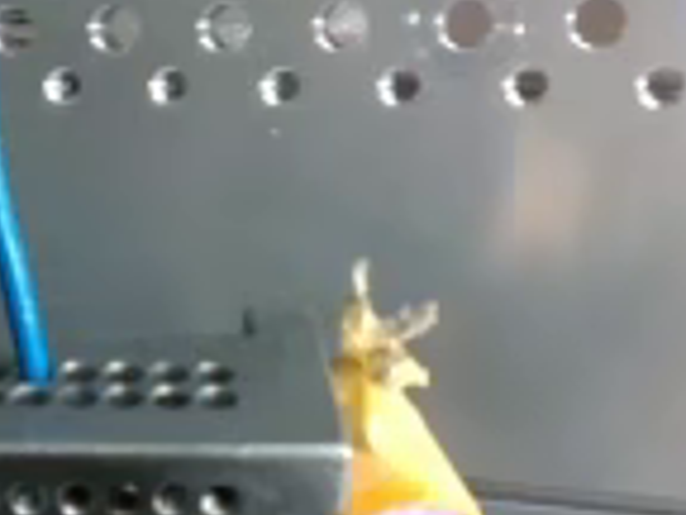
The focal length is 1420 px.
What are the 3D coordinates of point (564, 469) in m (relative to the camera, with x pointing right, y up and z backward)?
(0.037, -0.036, -0.255)

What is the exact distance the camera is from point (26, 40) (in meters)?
0.254

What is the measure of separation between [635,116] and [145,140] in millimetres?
81

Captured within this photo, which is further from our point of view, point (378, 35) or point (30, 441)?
point (378, 35)

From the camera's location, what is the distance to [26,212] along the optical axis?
0.260 meters

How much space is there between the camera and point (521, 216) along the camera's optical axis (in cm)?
24.7

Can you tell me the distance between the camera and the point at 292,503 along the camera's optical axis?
0.113 metres

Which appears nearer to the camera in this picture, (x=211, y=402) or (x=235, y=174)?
(x=211, y=402)

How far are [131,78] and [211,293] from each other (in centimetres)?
4.1

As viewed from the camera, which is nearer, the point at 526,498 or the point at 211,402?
the point at 211,402

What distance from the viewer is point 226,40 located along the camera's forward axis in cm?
24.9

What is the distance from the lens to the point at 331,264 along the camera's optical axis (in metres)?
0.254

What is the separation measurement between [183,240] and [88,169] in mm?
22

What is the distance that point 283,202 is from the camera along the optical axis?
253 millimetres

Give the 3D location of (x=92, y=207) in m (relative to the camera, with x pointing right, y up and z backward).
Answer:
(-0.045, 0.009, -0.258)

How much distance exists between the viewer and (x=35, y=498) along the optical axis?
11.0 cm

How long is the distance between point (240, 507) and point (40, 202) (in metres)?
0.157

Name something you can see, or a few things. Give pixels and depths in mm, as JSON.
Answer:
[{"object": "connector", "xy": [69, 422], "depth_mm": 112}, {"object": "counter", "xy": [616, 269], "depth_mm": 246}]
